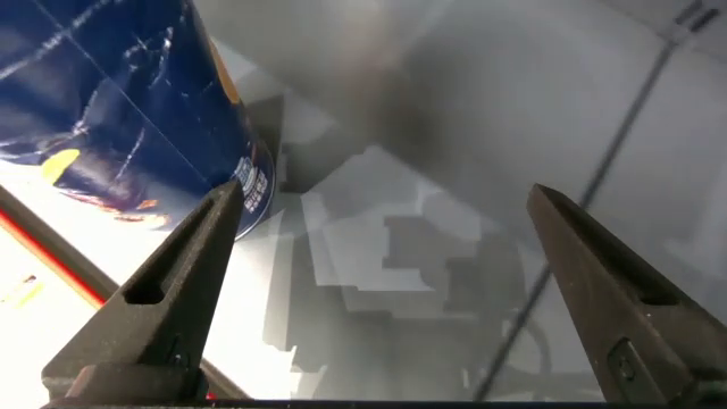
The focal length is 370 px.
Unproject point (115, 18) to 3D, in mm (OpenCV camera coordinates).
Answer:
(-44, -34, 67)

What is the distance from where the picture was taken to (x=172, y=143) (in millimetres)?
100

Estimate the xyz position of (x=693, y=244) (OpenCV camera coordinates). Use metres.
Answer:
(0.179, 0.022, 0.196)

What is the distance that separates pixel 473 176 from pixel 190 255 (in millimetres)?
156

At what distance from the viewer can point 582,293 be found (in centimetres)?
9.1

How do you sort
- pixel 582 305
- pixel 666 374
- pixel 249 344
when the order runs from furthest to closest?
pixel 249 344 → pixel 582 305 → pixel 666 374

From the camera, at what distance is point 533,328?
17.7 centimetres

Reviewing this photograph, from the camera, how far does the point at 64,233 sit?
0.180 metres

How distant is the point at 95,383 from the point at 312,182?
0.473 ft

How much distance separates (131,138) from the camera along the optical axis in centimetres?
8.8

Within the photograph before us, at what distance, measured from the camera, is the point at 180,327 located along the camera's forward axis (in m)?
0.078

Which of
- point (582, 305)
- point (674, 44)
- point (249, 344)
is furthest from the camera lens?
point (674, 44)

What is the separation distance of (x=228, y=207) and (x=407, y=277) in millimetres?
102

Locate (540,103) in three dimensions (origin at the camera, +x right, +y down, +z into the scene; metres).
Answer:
(0.108, -0.060, 0.221)

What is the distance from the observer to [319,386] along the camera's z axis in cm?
16.4

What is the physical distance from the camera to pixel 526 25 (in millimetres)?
240

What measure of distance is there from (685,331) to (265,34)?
0.774 feet

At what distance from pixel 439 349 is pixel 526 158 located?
115mm

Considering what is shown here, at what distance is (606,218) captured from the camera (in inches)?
7.82

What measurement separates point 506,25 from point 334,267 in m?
0.190

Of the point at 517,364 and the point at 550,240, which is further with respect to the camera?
the point at 517,364

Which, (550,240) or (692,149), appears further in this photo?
(692,149)
